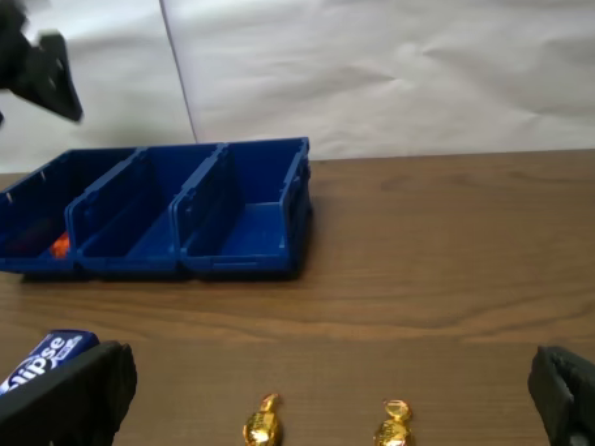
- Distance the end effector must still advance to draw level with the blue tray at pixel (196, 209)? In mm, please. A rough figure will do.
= 276
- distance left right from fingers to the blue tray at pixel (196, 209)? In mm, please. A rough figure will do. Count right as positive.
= -136
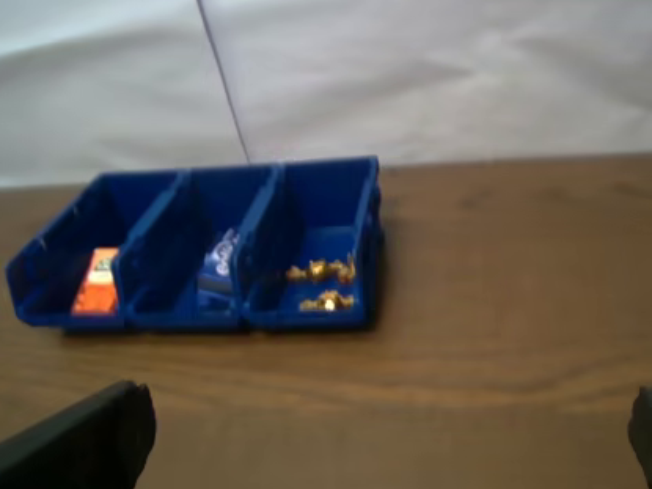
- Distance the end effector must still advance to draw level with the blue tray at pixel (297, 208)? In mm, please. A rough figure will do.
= 386
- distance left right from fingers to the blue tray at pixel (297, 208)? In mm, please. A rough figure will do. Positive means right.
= -107
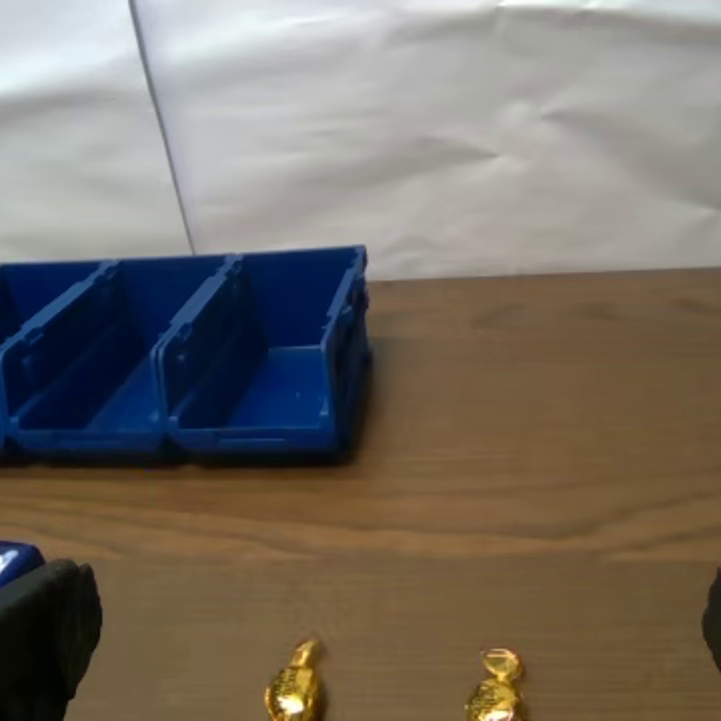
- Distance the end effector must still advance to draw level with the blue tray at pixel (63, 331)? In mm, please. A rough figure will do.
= 308
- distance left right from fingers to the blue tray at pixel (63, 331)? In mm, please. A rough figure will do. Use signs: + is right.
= -231
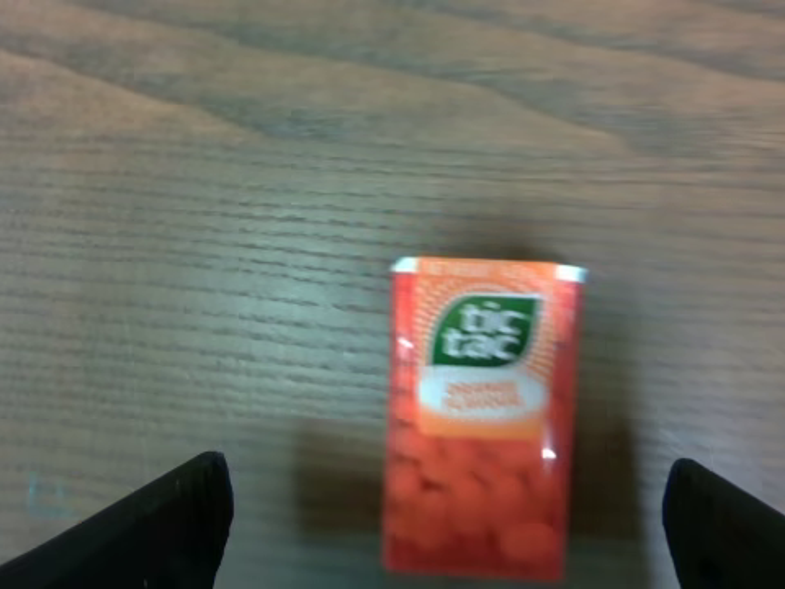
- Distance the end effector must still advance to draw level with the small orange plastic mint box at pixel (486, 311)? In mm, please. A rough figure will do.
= 22
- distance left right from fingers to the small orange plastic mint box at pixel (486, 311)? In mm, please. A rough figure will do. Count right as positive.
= 8
